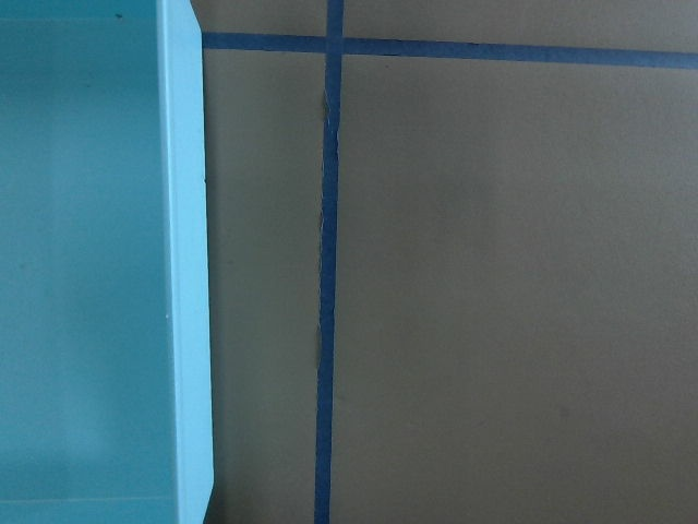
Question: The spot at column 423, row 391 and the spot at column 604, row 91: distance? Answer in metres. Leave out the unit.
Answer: 0.233

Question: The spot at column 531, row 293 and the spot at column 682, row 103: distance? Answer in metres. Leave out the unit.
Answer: 0.163

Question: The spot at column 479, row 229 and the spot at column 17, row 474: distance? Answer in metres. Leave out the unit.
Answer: 0.340

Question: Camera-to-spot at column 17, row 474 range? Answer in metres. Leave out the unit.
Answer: 0.324

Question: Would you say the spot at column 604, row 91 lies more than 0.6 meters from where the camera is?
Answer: no

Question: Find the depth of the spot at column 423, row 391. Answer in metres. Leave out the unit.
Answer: 0.339

